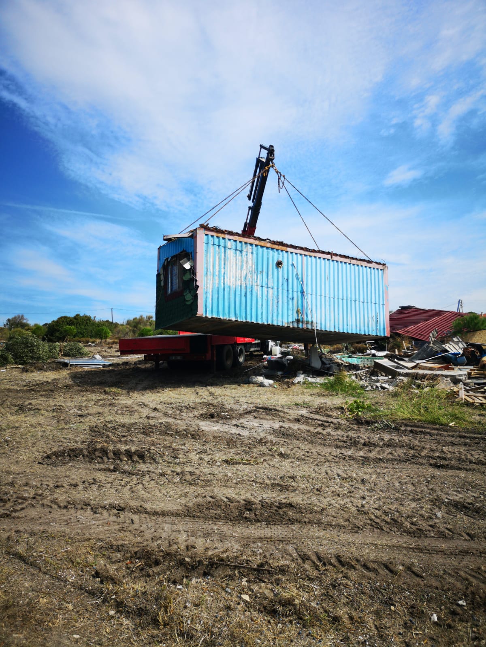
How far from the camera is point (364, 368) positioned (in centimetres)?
1341

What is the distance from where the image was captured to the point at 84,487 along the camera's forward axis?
11.9ft

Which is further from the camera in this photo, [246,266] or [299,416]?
[246,266]

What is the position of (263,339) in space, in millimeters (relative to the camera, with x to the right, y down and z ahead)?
(822, 630, 15719)

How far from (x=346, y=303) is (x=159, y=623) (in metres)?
12.4

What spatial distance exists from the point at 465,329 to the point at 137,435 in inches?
652

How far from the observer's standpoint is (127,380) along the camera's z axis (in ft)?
38.2

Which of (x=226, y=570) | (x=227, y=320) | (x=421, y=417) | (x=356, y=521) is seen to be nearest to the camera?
(x=226, y=570)

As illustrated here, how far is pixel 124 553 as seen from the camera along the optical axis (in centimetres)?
259

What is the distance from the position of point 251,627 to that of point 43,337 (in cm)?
2740

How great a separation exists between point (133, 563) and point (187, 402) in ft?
19.3

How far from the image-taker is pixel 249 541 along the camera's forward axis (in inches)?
108

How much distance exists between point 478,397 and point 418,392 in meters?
1.15

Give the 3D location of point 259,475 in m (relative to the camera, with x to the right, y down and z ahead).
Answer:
(0.17, 1.50, 3.95)

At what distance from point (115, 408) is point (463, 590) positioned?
6.52m

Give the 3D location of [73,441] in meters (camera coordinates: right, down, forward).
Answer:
(-2.18, 1.52, 5.13)

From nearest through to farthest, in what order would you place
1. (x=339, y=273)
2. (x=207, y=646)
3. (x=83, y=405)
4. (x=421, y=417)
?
1. (x=207, y=646)
2. (x=421, y=417)
3. (x=83, y=405)
4. (x=339, y=273)

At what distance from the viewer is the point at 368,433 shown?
5.69 m

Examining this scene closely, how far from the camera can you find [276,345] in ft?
62.9

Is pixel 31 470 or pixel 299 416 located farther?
pixel 299 416

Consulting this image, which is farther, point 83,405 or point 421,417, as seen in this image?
point 83,405

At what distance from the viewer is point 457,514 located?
3.11 metres

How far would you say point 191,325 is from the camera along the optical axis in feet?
39.0
